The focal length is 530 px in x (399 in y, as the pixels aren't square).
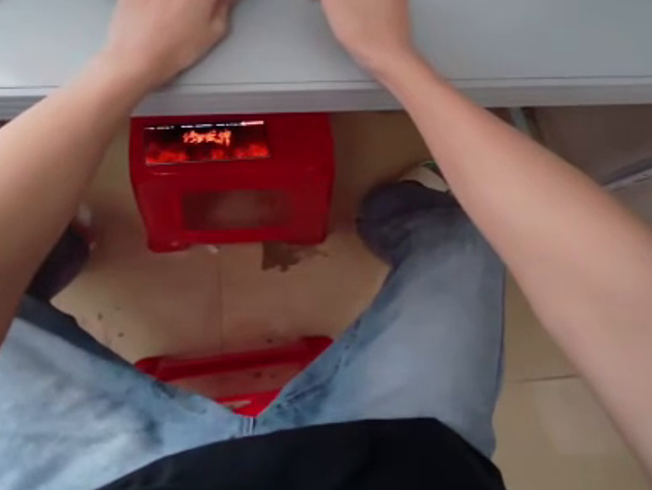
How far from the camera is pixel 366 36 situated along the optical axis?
336mm

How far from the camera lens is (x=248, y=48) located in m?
0.385

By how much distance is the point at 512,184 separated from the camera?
0.271 metres

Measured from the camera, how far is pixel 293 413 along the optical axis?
0.579 metres

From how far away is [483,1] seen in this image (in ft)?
1.379

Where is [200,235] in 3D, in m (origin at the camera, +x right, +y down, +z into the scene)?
(-0.223, -0.026, 0.958)

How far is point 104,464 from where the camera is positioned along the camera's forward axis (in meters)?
0.500

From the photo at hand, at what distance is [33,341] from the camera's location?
547 mm

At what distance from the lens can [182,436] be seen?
543 mm

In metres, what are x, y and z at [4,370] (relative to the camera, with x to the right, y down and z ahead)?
(-0.289, 0.143, 0.518)

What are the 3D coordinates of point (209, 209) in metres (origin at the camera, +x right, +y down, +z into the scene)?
(-0.230, -0.097, 1.057)

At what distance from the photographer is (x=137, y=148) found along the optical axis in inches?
25.84
